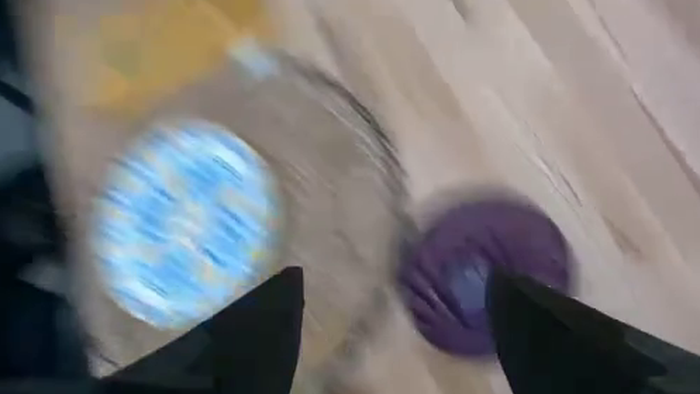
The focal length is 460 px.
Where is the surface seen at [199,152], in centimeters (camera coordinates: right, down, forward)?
(-16.3, -4.8, 49.2)

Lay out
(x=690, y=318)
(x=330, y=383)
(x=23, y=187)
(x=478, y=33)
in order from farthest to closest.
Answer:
(x=23, y=187) > (x=478, y=33) > (x=330, y=383) > (x=690, y=318)

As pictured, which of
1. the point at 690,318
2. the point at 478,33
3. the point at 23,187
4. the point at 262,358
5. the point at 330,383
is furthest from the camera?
the point at 23,187

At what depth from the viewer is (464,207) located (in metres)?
0.408

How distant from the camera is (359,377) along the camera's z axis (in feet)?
1.295

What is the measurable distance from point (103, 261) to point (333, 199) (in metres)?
0.268

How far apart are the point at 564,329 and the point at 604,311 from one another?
0.334 m

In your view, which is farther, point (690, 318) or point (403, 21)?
point (403, 21)

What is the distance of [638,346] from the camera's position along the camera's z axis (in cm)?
6.6

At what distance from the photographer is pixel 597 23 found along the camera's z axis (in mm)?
417

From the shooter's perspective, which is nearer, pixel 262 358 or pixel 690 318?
pixel 262 358

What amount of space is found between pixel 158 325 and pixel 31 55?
0.463m

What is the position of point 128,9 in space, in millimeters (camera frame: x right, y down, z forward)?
(-295, -251, 608)

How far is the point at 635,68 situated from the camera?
0.396 metres

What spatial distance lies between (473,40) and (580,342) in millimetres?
428

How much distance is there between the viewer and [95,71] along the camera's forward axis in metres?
0.595

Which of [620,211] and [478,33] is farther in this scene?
[478,33]

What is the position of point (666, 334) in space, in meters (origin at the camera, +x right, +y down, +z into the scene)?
(0.239, 0.104, 0.339)

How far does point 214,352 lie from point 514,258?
0.352 m

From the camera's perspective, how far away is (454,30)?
0.459 meters

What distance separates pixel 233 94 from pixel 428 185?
24.7 cm

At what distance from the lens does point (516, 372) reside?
0.088 meters

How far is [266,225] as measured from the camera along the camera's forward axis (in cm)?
44.5
